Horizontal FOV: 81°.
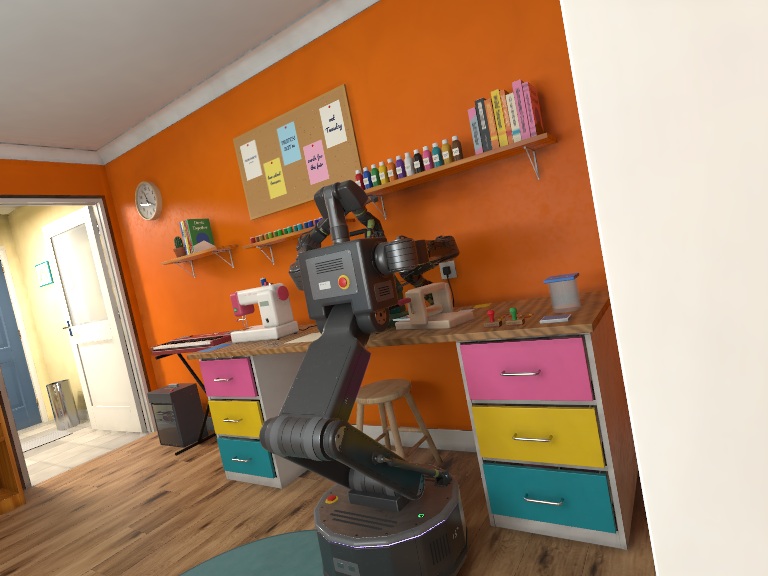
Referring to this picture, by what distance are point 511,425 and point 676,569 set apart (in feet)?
4.43

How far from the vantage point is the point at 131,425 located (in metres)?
3.93

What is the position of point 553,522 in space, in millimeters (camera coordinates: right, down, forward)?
(581, 804, 1530)

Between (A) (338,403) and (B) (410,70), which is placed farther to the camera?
(B) (410,70)

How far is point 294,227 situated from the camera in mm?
2619

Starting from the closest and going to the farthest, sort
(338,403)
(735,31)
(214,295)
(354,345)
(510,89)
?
(735,31)
(338,403)
(354,345)
(510,89)
(214,295)

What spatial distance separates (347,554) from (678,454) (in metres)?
1.34

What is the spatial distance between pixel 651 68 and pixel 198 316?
3558 millimetres

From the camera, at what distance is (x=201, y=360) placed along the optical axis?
2513 mm

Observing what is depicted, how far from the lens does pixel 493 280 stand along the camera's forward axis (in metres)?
2.11

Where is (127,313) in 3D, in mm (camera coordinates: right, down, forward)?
(-2171, 216, 3777)

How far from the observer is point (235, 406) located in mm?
2390

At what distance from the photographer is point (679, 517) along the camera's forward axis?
0.26 meters

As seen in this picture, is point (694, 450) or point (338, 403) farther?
point (338, 403)

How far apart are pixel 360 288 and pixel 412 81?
1.26m

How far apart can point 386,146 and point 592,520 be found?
1.84 metres

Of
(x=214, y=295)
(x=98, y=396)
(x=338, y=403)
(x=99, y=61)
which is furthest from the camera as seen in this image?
(x=98, y=396)

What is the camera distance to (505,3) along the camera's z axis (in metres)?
1.88

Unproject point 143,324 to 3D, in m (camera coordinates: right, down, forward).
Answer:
(-2.083, 0.316, 3.865)

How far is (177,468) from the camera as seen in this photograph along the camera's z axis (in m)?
2.90

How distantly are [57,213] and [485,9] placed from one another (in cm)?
443.0

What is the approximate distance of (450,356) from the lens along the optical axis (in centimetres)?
229.8

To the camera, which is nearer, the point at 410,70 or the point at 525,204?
the point at 525,204
